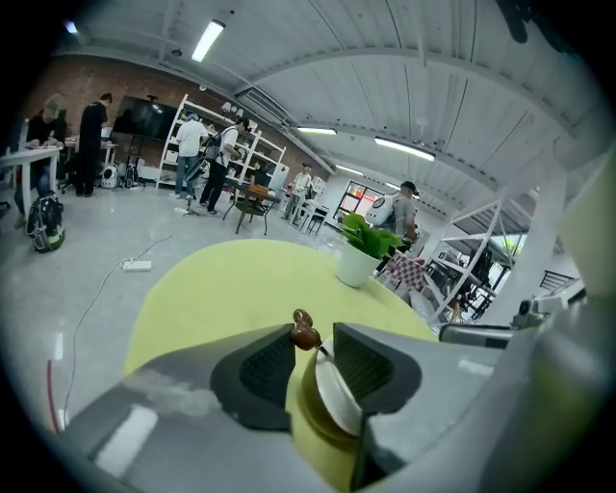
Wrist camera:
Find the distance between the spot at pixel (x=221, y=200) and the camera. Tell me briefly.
The camera is 9.5 ft from the spot at pixel (x=221, y=200).
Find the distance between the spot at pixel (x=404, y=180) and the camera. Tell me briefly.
The camera is 11.0 ft from the spot at pixel (x=404, y=180).
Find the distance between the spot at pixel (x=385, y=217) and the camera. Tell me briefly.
The camera is 5.0 ft from the spot at pixel (x=385, y=217).
